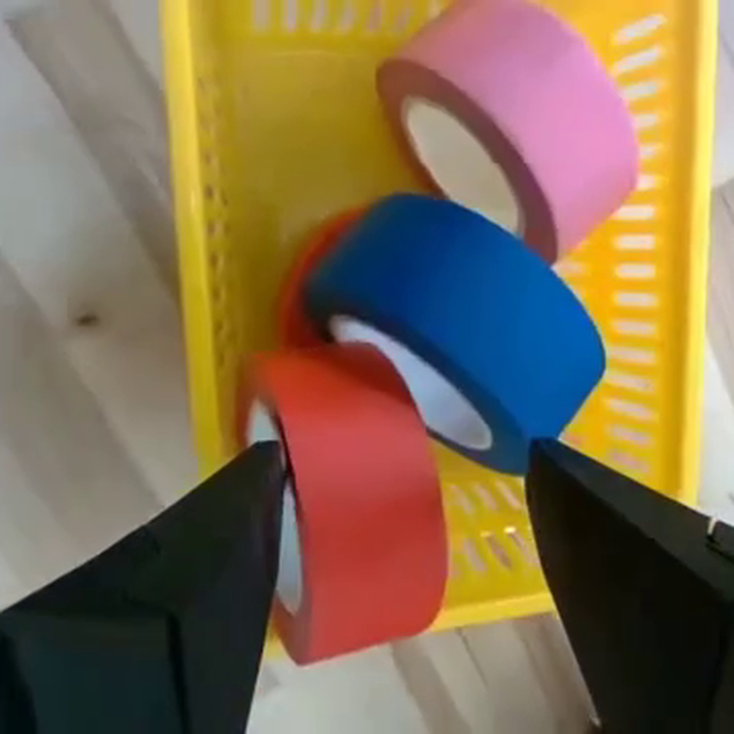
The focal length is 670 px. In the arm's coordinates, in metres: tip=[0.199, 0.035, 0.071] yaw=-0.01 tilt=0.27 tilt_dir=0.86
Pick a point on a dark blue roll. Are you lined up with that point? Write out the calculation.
Dark blue roll: at (474, 306)
Spot straight below the gripper: (422, 477)
Error right in the picture ≈ 0.010 m
Error up in the picture ≈ 0.027 m
Picture right, in the arm's axes = (cos(yaw), sin(yaw)) = (cos(-0.01), sin(-0.01)) = (1.000, -0.010)
Picture up, in the arm's axes = (-sin(yaw), cos(yaw)) = (0.010, 1.000)
Move = error right * picture right + error up * picture up = 0.010 * (1.000, -0.010) + 0.027 * (0.010, 1.000) = (0.010, 0.027) m
New position = tip + move = (0.199, 0.035) + (0.010, 0.027) = (0.209, 0.062) m
Distance to move = sqrt(0.010^2 + 0.027^2) = 0.029 m
Lined up (within 0.02 m)? 0.029 >= 0.02, so no
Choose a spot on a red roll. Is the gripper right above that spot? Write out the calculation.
Red roll: at (351, 512)
Spot straight below the gripper: (422, 477)
Error right in the picture ≈ -0.012 m
Error up in the picture ≈ -0.005 m
Picture right, in the arm's axes = (cos(yaw), sin(yaw)) = (cos(-0.01), sin(-0.01)) = (1.000, -0.010)
Picture up, in the arm's axes = (-sin(yaw), cos(yaw)) = (0.010, 1.000)
Move = error right * picture right + error up * picture up = -0.012 * (1.000, -0.010) + (-0.005) * (0.010, 1.000) = (-0.012, -0.005) m
New position = tip + move = (0.199, 0.035) + (-0.012, -0.005) = (0.187, 0.030) m
Distance to move = sqrt((-0.012)^2 + (-0.005)^2) = 0.013 m
Lined up (within 0.02 m)? 0.013 < 0.02, so yes
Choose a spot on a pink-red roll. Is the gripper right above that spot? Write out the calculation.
Pink-red roll: at (525, 111)
Spot straight below the gripper: (422, 477)
Error right in the picture ≈ 0.022 m
Error up in the picture ≈ 0.061 m
Picture right, in the arm's axes = (cos(yaw), sin(yaw)) = (cos(-0.01), sin(-0.01)) = (1.000, -0.010)
Picture up, in the arm's axes = (-sin(yaw), cos(yaw)) = (0.010, 1.000)
Move = error right * picture right + error up * picture up = 0.022 * (1.000, -0.010) + 0.061 * (0.010, 1.000) = (0.023, 0.061) m
New position = tip + move = (0.199, 0.035) + (0.023, 0.061) = (0.222, 0.096) m
Distance to move = sqrt(0.023^2 + 0.061^2) = 0.065 m
Lined up (within 0.02 m)? 0.065 >= 0.02, so no
